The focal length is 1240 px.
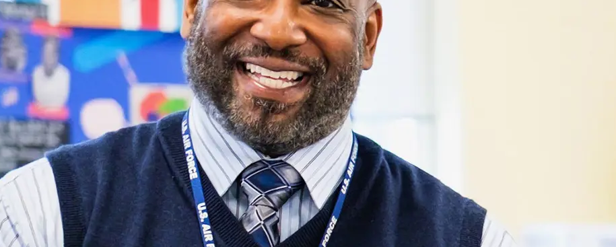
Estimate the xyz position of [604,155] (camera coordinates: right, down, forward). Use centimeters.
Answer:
(104, 11, 427)

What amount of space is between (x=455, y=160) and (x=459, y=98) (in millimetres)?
211

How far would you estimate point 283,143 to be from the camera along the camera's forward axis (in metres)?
1.37

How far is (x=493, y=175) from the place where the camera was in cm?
415

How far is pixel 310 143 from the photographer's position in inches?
54.7

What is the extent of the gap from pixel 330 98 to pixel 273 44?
10 cm

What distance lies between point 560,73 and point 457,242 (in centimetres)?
292

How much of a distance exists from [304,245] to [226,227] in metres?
0.09

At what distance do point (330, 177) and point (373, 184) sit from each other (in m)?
0.06

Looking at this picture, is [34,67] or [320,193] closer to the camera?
[320,193]

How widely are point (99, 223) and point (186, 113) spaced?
22cm

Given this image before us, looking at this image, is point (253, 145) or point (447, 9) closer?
point (253, 145)

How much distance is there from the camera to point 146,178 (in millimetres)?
1369

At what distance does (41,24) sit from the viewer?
3865 millimetres

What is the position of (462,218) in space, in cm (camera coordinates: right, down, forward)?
(18, 11, 143)

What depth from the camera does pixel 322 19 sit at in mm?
1331

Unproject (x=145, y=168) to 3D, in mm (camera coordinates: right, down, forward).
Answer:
(-177, 49, 1379)

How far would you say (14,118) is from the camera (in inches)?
151

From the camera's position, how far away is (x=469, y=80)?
4140 mm

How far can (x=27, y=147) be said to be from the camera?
3.82m

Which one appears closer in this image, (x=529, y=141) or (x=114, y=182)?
(x=114, y=182)
